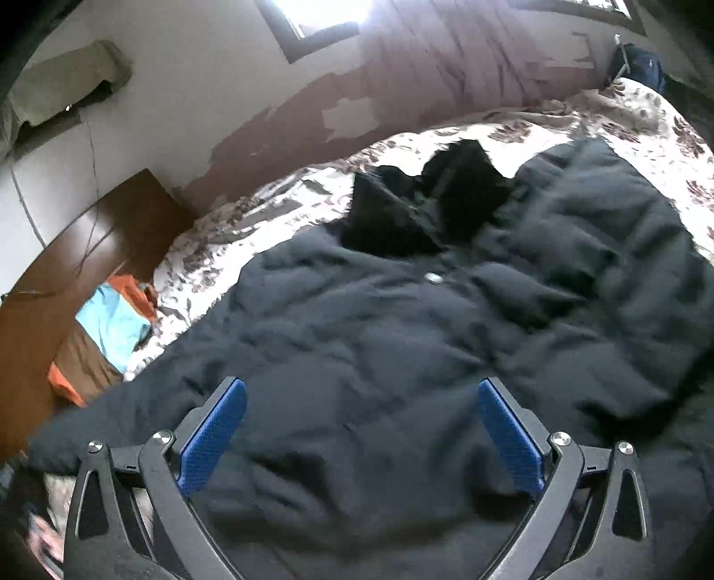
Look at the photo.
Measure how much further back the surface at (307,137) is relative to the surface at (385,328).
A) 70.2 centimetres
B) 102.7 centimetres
A)
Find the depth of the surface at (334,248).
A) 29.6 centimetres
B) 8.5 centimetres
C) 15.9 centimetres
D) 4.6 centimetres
A)
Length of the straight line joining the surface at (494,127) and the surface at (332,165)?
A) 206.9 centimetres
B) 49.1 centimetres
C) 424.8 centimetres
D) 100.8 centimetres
B)
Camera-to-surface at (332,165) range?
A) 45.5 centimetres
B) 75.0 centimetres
B)
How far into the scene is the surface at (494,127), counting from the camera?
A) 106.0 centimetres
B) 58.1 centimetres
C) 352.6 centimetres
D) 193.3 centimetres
B)
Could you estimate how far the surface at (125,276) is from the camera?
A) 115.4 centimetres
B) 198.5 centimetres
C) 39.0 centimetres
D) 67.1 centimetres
D)
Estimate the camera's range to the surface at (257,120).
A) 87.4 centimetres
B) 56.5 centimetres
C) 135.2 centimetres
A)
